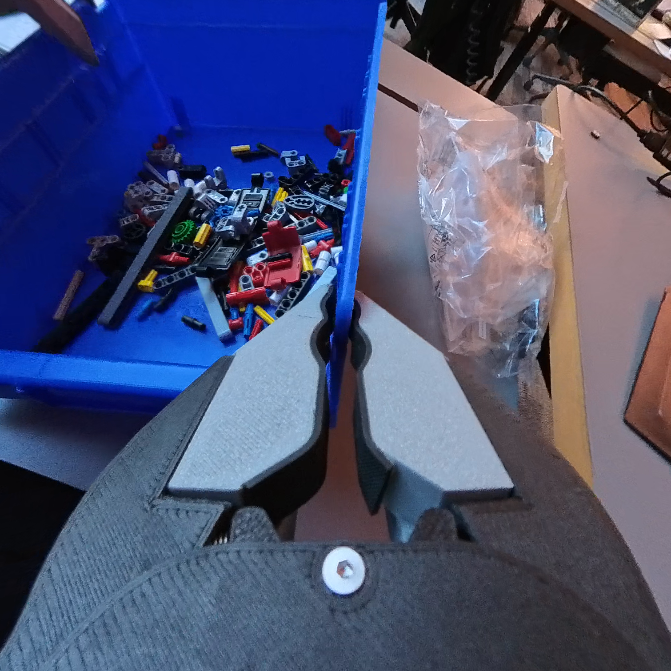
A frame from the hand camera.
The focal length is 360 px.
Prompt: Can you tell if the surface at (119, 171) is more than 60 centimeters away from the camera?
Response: No.

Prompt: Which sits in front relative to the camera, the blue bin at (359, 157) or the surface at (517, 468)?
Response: The surface at (517, 468).

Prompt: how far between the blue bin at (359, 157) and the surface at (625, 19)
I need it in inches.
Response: About 77.7 inches.

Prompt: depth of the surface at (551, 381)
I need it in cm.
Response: About 30.1 centimeters.

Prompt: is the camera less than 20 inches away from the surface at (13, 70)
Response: Yes.

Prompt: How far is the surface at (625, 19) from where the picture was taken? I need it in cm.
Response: About 132.1 centimeters.

